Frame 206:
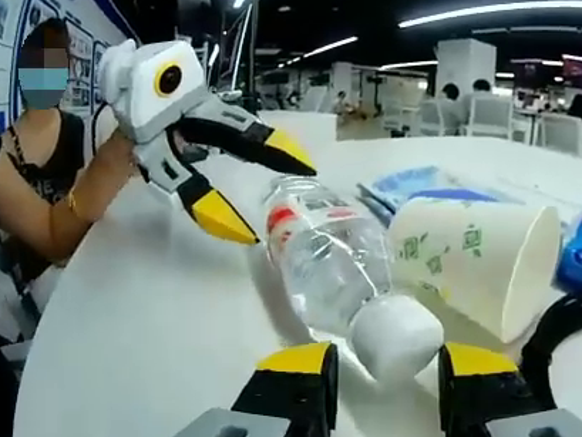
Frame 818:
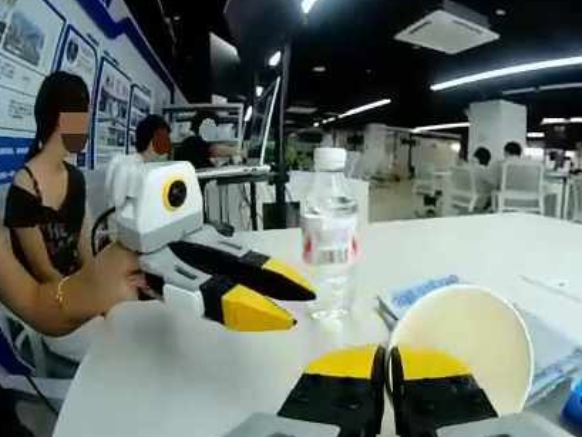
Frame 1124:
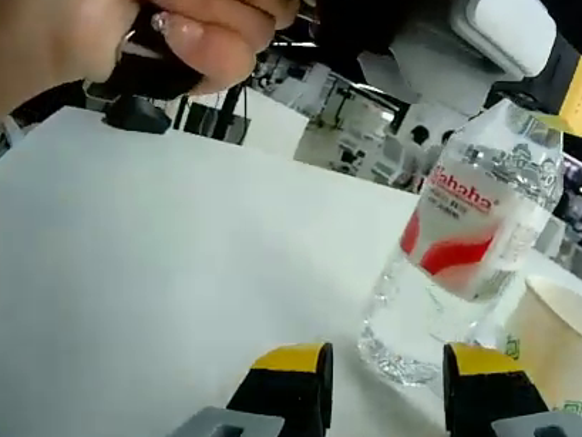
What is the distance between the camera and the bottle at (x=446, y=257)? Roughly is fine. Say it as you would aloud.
ten centimetres
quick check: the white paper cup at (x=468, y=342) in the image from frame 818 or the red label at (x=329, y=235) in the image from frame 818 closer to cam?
the white paper cup
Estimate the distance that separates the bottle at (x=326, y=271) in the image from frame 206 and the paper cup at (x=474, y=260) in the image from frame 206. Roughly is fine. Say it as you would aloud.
seven centimetres
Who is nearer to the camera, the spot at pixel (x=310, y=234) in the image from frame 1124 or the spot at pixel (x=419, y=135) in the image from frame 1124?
the spot at pixel (x=310, y=234) in the image from frame 1124
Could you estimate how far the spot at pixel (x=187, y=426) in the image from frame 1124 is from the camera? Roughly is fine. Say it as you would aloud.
six centimetres
